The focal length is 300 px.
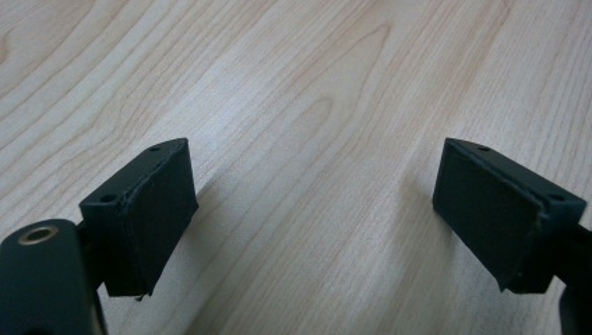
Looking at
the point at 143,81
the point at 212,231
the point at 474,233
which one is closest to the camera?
the point at 474,233

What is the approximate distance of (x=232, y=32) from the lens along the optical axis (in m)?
0.131

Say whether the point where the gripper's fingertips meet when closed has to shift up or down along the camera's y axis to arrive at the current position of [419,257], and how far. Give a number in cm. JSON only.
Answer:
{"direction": "down", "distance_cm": 2.2}

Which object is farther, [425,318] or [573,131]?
[573,131]

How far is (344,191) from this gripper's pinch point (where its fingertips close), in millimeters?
11

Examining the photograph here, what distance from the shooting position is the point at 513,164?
6.8cm

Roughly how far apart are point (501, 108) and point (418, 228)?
62 millimetres

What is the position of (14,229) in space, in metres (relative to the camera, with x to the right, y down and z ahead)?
(-0.092, 0.021, 0.098)

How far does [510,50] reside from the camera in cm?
12.9

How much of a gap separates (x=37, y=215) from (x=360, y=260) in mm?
107

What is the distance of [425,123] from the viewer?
0.114m

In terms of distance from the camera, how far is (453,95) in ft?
0.393

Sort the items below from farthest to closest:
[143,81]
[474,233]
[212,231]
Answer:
[143,81], [212,231], [474,233]

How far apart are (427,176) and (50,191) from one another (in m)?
0.131

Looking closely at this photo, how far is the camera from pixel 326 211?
10.1 cm

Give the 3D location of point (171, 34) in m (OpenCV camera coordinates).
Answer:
(-0.054, -0.058, 0.131)

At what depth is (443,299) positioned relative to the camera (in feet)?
0.298

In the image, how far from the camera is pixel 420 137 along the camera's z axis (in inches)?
4.42

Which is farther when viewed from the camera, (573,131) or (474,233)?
(573,131)

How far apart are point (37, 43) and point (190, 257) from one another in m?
0.116

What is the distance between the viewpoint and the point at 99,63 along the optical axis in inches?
4.88

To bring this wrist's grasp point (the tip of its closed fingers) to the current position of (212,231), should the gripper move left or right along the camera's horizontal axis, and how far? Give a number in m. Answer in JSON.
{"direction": "left", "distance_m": 0.037}

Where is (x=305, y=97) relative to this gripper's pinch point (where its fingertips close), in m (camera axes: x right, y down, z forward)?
(-0.007, -0.034, 0.006)

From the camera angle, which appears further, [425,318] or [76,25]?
[76,25]

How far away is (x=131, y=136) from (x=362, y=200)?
8.7 cm

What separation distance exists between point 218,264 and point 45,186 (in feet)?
0.220

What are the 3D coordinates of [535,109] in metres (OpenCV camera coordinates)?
(0.094, -0.022, 0.117)
